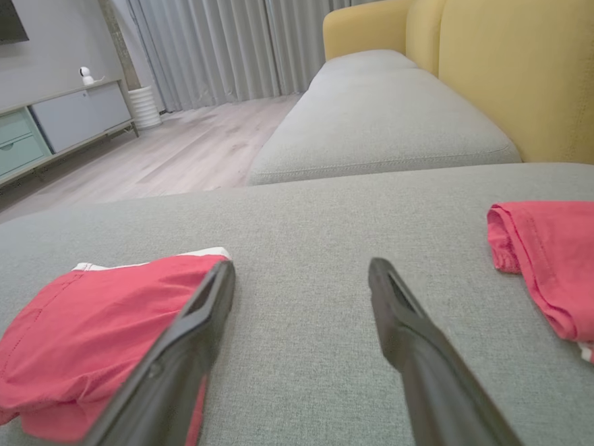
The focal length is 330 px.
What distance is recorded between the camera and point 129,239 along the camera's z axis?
412 millimetres

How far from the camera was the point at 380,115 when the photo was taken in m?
0.796

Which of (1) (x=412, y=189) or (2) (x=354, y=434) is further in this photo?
(1) (x=412, y=189)

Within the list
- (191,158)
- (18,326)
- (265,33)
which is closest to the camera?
(18,326)

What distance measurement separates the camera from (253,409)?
8.12 inches

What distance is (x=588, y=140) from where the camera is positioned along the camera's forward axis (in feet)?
1.715

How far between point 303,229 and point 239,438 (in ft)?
0.695

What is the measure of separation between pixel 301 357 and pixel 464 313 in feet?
0.404

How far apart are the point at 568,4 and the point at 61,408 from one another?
778 mm

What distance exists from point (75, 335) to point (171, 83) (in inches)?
165.17

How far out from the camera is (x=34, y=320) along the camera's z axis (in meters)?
0.243

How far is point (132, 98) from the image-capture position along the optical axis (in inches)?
120.30

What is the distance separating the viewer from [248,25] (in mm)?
3475

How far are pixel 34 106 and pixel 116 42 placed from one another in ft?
4.666

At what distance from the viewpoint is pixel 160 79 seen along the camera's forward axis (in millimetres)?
3862

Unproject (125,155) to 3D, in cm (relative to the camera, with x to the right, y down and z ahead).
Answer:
(-127.3, -50.0, 249.6)

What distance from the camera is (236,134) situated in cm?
248.2

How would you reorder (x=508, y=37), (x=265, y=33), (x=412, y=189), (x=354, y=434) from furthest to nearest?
(x=265, y=33)
(x=508, y=37)
(x=412, y=189)
(x=354, y=434)

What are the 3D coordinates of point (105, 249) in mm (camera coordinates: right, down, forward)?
(-232, 33, 400)

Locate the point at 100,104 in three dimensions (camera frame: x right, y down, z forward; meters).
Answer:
(-1.515, -0.908, 2.590)

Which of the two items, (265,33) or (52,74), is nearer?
(52,74)

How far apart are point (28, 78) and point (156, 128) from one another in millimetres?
1042

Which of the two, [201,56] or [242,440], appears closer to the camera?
[242,440]
